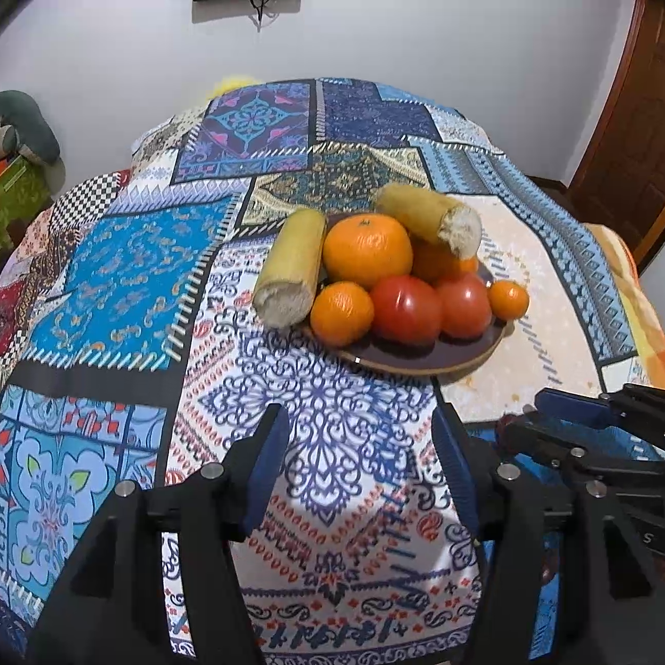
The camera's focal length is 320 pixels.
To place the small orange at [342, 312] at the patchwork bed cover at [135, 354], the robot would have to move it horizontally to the left in the image.
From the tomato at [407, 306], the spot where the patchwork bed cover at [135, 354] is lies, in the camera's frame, 18.8 cm left, 3.1 cm down and 0.0 cm back.
